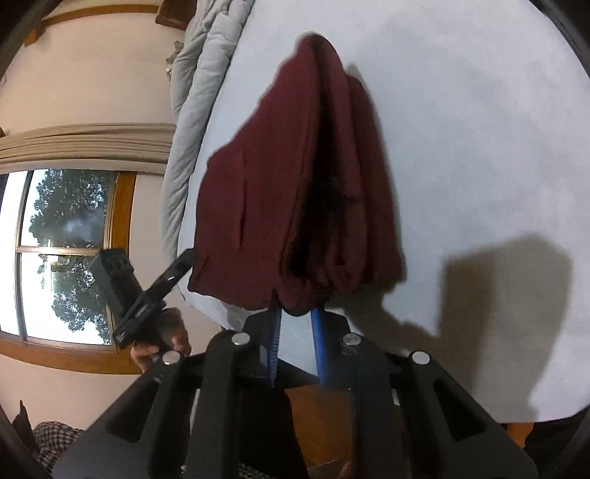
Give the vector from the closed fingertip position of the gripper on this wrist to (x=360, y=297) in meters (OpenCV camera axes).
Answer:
(0.047, 0.006, 0.037)

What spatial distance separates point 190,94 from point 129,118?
101.5 centimetres

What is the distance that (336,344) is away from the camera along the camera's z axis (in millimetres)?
82

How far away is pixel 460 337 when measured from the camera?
0.329 ft

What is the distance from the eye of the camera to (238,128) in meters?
0.43

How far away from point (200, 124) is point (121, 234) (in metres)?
1.00

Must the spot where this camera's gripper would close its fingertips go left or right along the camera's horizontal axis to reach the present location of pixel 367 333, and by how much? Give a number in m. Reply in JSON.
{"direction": "right", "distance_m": 0.052}

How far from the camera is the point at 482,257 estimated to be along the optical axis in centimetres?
9.5

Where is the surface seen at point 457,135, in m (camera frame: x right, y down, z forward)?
(0.098, -0.066, 0.102)

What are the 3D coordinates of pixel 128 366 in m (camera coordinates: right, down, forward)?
(-1.100, 0.811, 1.008)

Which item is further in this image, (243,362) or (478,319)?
(478,319)

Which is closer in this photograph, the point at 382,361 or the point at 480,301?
the point at 382,361

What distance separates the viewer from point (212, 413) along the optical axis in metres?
0.04

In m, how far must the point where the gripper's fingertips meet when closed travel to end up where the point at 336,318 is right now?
0.03

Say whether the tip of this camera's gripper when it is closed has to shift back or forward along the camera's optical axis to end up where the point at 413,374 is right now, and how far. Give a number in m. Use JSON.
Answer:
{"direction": "back", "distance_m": 0.072}

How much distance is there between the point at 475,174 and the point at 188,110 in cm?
86.0

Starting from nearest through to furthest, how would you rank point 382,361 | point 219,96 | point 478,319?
1. point 382,361
2. point 478,319
3. point 219,96

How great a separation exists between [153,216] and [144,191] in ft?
0.62

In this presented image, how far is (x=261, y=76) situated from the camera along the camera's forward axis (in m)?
0.36

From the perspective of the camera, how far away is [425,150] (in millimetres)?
123

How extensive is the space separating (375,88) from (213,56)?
77.0 centimetres

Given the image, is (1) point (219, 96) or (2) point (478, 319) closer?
(2) point (478, 319)

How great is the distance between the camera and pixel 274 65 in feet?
1.05

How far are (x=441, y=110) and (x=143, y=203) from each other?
1.62 meters

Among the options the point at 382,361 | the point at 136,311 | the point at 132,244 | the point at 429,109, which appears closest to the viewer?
the point at 382,361

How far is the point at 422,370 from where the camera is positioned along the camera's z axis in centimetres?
5.8

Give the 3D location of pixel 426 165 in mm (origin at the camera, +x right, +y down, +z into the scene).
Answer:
(83, -50, 124)
